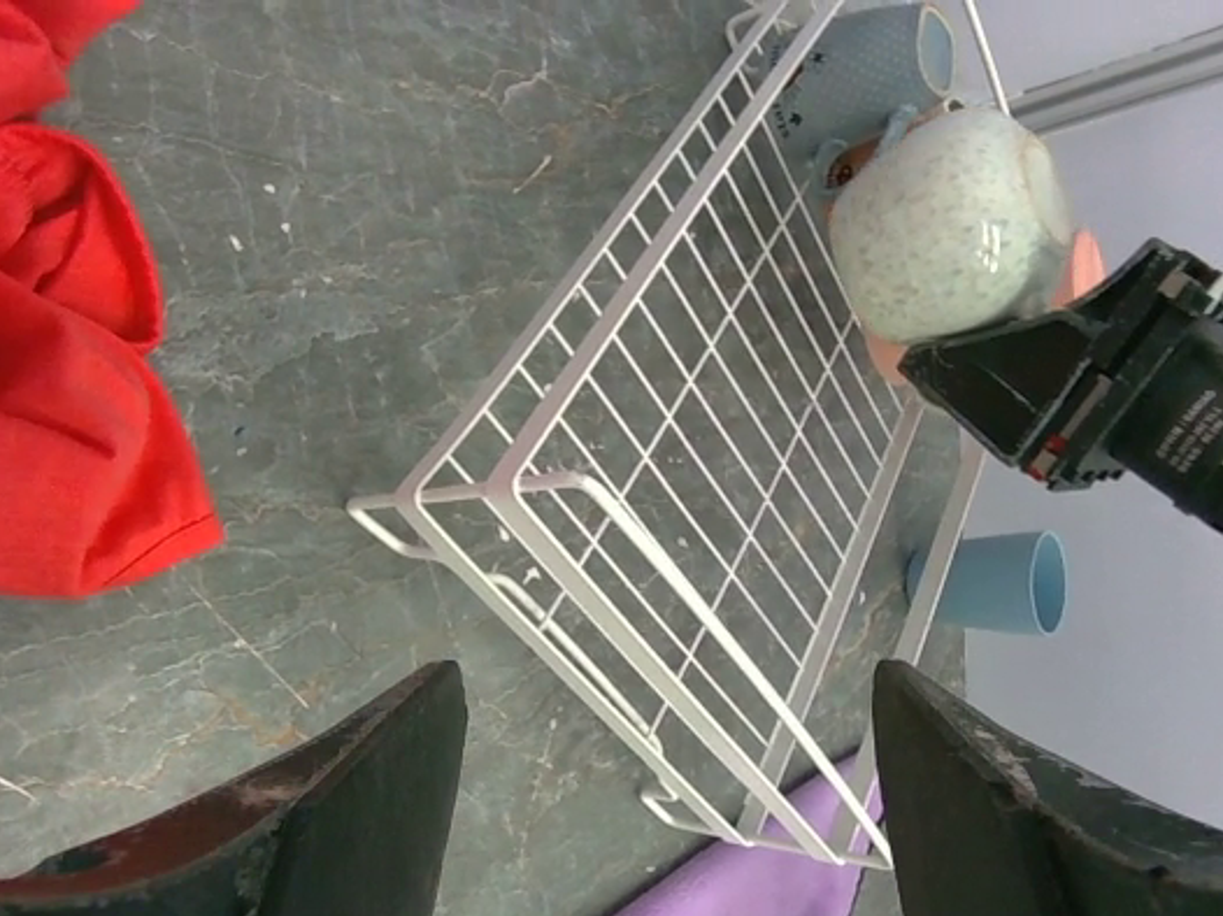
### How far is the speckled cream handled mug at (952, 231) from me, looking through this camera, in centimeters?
37.1

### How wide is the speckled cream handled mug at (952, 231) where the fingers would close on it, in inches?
3.9

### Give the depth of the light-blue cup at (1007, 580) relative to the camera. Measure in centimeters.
65.7

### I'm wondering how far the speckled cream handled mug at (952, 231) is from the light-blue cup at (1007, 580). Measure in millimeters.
347

